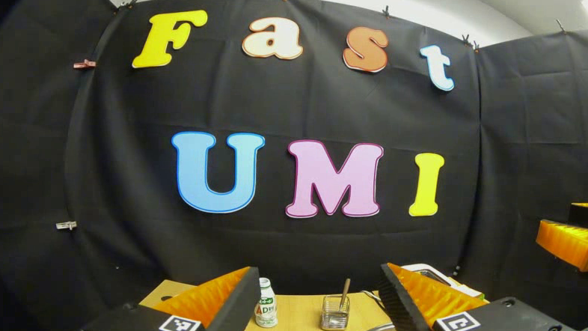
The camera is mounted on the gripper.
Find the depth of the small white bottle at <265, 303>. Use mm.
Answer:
526 mm
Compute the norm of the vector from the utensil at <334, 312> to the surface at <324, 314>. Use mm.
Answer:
36 mm
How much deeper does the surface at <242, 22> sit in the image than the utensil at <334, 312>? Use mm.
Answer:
311 mm
